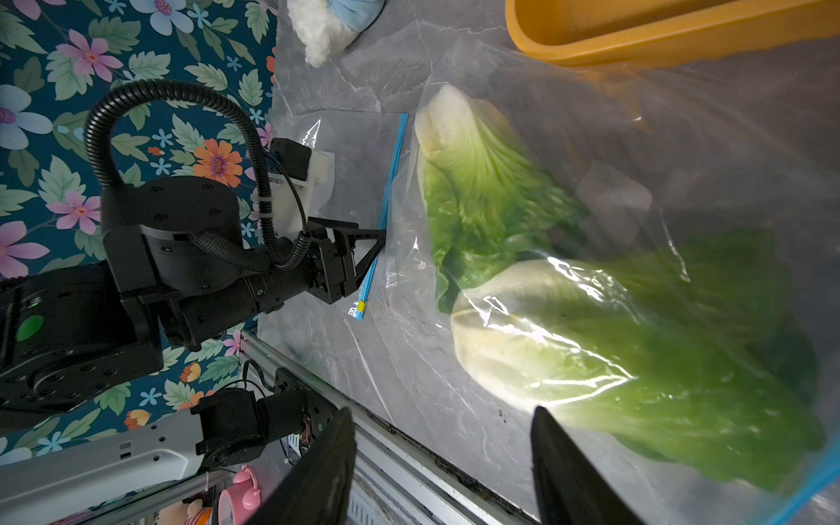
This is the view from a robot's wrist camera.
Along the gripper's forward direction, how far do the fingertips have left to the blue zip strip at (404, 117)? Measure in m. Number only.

0.346

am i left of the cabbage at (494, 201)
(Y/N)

Y

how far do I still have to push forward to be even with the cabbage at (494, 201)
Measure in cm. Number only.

11.5

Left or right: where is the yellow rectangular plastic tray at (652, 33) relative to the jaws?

right

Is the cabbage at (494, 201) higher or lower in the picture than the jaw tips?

higher

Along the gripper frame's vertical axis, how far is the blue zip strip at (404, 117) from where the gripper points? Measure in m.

up: 0.068

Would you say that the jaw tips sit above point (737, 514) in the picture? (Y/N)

Y

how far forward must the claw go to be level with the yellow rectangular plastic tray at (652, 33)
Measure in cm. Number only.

13.0

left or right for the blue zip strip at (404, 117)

left

